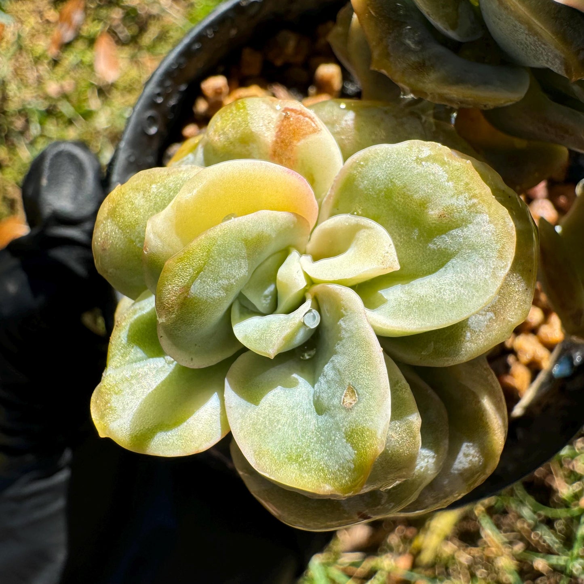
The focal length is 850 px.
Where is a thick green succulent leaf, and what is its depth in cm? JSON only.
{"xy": [363, 501], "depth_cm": 21.6}
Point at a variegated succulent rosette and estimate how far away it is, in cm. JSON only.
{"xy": [315, 308], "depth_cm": 20.6}
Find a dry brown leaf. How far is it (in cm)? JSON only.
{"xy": [106, 58], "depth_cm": 42.4}
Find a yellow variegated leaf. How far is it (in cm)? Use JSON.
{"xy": [224, 205], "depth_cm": 19.8}
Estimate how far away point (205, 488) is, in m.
0.34
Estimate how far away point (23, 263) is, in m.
0.37
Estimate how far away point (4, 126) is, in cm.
43.2
